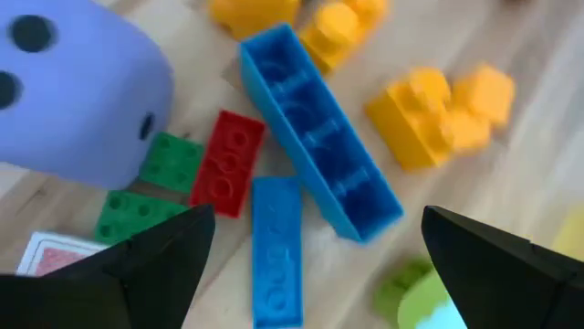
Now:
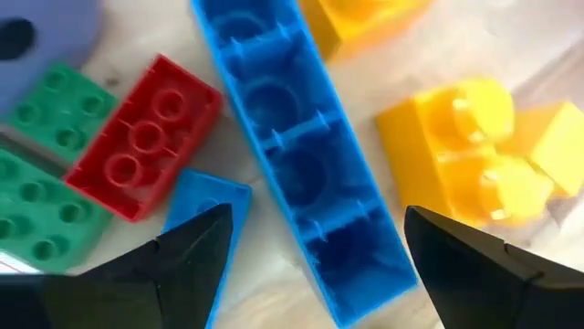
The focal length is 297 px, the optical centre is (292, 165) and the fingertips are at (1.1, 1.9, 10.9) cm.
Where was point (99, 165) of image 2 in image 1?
[205, 188]
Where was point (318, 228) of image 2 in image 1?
[341, 188]
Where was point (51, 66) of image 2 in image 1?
[158, 135]
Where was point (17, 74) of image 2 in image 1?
[147, 146]
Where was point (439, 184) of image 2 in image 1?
[417, 140]
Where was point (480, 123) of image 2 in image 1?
[429, 98]
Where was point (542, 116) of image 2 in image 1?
[469, 79]
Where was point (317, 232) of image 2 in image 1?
[341, 191]
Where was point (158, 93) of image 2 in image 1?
[228, 134]
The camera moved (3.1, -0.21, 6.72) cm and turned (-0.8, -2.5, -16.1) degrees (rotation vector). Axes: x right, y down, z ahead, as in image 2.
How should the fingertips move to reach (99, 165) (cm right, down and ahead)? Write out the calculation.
Same point in image 1: (205, 188)
Lens distortion: small
With the camera's turn undone = (205, 188) rotated by (0.8, 2.5, 16.1) degrees = (216, 161)
Disparity in x = 216 - 99 = 117 px
Pixels from centre = 216 - 292 = -76 px
Depth = (focal length * move right - pixels from centre * move ahead) / disparity = (297 * 3.1 - (-76) * 6.72) / 117 = (920.7 - (-510.72)) / 117 = 1431.42 / 117 = 12.2 cm
Right of the camera = (x - centre x) * depth / focal length = (99 - 292) * 12.2 / 297 = -7.9 cm
Down from the camera = (y - centre y) * depth / focal length = (165 - 165) * 12.2 / 297 = 0.0 cm
Offset = (right, down, depth) - fingertips = (-7.9, 0.0, 12.2) - (1.1, 1.9, 10.9) = (-9.0, -1.9, 1.3) cm
Would the fingertips close on that exact spot? no
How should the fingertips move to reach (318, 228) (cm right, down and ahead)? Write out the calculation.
Same point in image 1: (341, 188)
Lens distortion: small
With the camera's turn undone = (341, 188) rotated by (0.8, 2.5, 16.1) degrees = (346, 199)
Disparity in y = 199 - 228 = -29 px
Pixels from centre = 199 - 165 = 34 px
Depth = (focal length * move down - pixels from centre * move ahead) / disparity = (297 * (-0.21) - 34 * 6.72) / (-29) = (-62.37 - 228.48) / (-29) = -290.85 / (-29) = 10.0 cm
Right of the camera = (x - centre x) * depth / focal length = (318 - 292) * 10.0 / 297 = 0.9 cm
Down from the camera = (y - centre y) * depth / focal length = (228 - 165) * 10.0 / 297 = 2.1 cm
Offset = (right, down, depth) - fingertips = (0.9, 2.1, 10.0) - (1.1, 1.9, 10.9) = (-0.2, 0.2, -0.9) cm
Would the fingertips close on that exact spot? yes
